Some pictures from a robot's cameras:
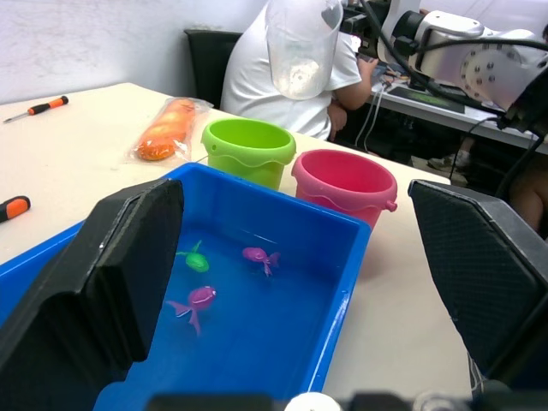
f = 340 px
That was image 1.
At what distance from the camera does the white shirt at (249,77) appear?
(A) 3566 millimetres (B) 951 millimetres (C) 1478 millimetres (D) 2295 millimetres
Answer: (B)
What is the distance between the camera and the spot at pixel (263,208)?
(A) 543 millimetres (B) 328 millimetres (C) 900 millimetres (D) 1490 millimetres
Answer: (B)
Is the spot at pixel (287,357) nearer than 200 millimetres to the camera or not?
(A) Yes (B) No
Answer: (B)
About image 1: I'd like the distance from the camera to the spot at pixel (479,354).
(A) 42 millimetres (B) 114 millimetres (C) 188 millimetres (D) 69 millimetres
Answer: (D)
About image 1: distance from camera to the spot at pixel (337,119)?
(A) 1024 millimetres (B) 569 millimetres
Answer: (A)
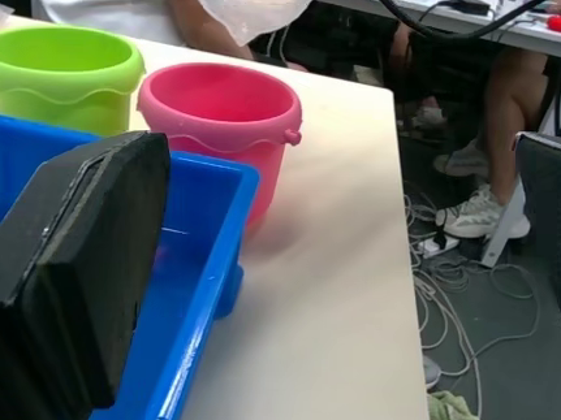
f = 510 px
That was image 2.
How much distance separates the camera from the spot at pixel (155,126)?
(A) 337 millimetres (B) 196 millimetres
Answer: (A)
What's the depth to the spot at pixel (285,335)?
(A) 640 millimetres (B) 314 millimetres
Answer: (B)
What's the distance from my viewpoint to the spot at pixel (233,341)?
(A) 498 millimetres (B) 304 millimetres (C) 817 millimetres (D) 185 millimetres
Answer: (B)
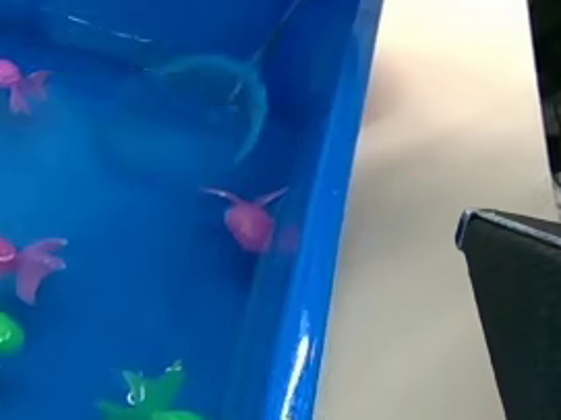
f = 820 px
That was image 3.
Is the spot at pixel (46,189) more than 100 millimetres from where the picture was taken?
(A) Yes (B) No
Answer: (A)
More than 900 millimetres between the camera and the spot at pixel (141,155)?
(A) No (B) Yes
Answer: (A)
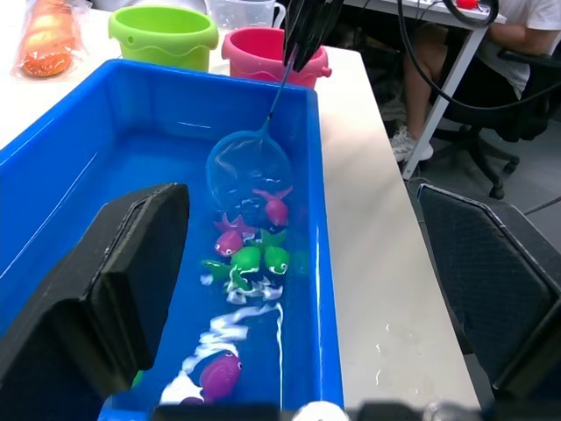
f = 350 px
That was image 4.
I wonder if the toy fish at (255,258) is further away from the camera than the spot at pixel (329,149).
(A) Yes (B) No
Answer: (B)
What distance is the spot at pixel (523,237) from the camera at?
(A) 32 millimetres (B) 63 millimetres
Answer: (B)
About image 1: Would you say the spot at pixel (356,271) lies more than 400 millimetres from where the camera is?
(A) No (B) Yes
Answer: (A)
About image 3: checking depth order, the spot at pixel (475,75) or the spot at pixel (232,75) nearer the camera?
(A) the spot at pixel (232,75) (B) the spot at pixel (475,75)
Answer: (A)
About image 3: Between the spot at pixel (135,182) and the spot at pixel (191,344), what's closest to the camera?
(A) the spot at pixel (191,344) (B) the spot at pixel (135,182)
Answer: (A)
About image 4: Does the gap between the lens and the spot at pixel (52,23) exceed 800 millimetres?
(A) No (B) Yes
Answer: (A)
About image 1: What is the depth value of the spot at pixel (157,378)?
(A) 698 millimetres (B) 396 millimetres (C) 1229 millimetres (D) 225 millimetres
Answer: (D)
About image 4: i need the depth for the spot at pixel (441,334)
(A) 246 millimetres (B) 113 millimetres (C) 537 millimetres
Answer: (A)
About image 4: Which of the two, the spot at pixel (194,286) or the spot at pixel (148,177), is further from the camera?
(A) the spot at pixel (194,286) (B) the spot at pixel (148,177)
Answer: (B)
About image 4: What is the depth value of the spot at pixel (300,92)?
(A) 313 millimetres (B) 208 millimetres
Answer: (A)
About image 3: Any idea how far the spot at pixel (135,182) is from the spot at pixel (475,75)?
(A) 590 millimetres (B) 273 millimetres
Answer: (B)
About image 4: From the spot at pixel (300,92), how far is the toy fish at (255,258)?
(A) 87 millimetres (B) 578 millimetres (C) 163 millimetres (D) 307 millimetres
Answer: (C)
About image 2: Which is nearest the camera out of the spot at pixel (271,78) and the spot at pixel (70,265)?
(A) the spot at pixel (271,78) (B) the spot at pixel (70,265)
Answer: (B)
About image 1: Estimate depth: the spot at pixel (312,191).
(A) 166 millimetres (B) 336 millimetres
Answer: (B)
